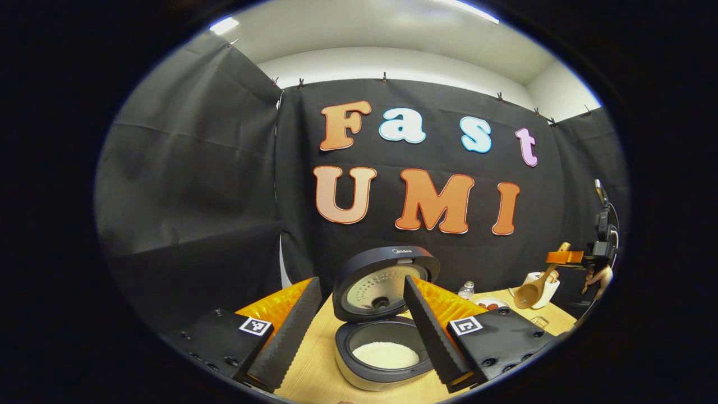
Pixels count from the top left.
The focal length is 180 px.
Operator: Does the point at (510, 221) appear closer to the camera than the point at (291, 74) in this picture? Reply YES or NO.
Robot: YES.
Operator: Does the point at (225, 138) appear closer to the camera than the point at (263, 263) in this picture? Reply YES or NO.
Robot: YES.
Operator: Does the point at (298, 321) appear closer to the camera than the point at (461, 180) in this picture? Reply YES or NO.
Robot: YES.
Operator: Is the point at (390, 308) more than 30 inches from where the picture was taken? Reply YES or NO.
Robot: NO.
Operator: how far is it the point at (510, 221) to the point at (291, 74)
Answer in inches.
Robot: Approx. 67 inches.
